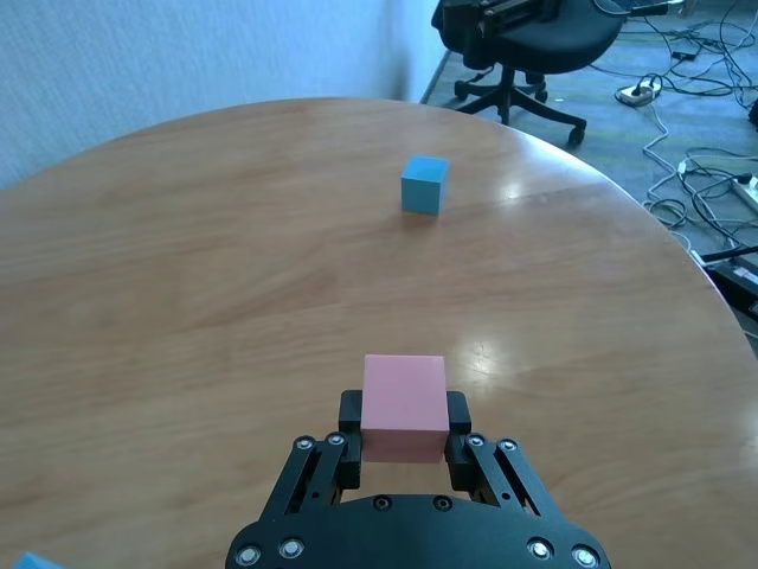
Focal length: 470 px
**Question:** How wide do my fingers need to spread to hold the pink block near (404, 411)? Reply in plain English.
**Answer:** The width of the pink block near (404, 411) is 2.9 centimetres.

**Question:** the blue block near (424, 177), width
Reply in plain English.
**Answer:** The width across the blue block near (424, 177) works out to 3.3 centimetres.

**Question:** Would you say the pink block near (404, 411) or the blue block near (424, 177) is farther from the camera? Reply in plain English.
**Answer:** Ranking the pink block near (404, 411) and the blue block near (424, 177) by depth, the farther comes out as the blue block.

